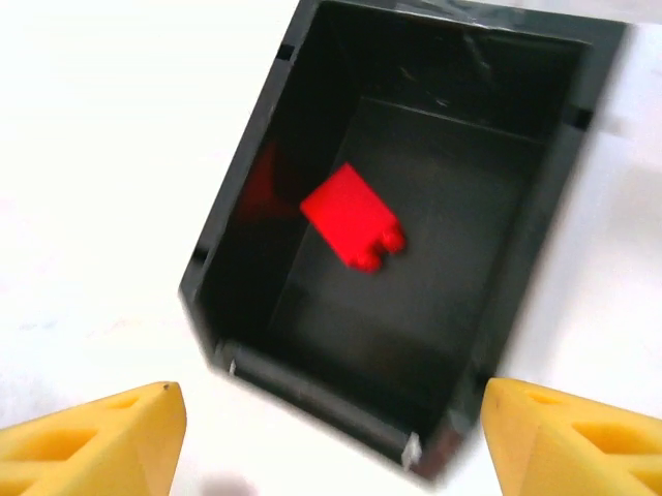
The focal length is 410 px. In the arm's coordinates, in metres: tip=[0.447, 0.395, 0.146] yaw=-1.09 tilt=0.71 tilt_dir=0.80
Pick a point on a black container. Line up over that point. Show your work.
Black container: pixel (458, 103)
Spot straight below the gripper: (394, 365)
Gap right in the image ≈ 0.041 m
Gap up in the image ≈ 0.131 m
Image right, in the arm's axes = (cos(yaw), sin(yaw)) = (cos(-1.09), sin(-1.09)) = (0.462, -0.887)
Image up, in the arm's axes = (-sin(yaw), cos(yaw)) = (0.887, 0.462)
Move = gap right · image right + gap up · image up = 0.041 · (0.462, -0.887) + 0.131 · (0.887, 0.462) = (0.135, 0.024) m
New position = tip + move = (0.447, 0.395) + (0.135, 0.024) = (0.582, 0.419) m
Distance to move = √(0.135² + 0.024²) = 0.137 m
Lined up before the move (within 0.02 m)? 0.137 ≥ 0.02, so no
